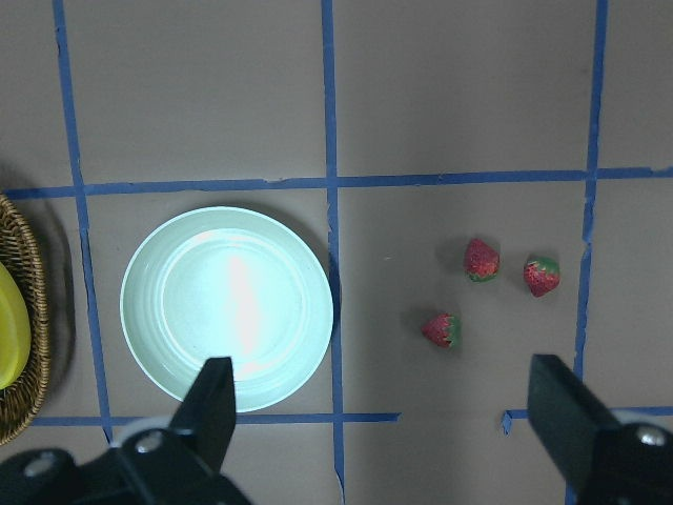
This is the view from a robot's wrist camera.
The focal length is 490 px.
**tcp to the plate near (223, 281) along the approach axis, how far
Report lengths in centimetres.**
Estimated 30 centimetres.

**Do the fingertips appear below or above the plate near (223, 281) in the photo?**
The fingertips appear below the plate near (223, 281) in the photo.

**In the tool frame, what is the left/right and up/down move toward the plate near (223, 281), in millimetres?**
It's 133 millimetres to the left and 53 millimetres down in the gripper's frame.

